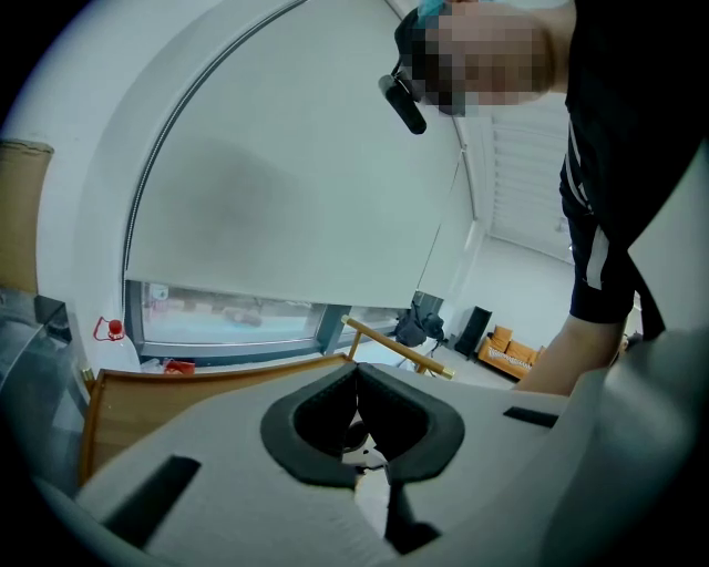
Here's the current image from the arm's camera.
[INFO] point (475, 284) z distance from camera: 331.7 cm
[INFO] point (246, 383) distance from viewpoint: 29.0 cm
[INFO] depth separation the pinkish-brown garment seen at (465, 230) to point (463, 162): not in the image
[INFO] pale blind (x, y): (288, 189)
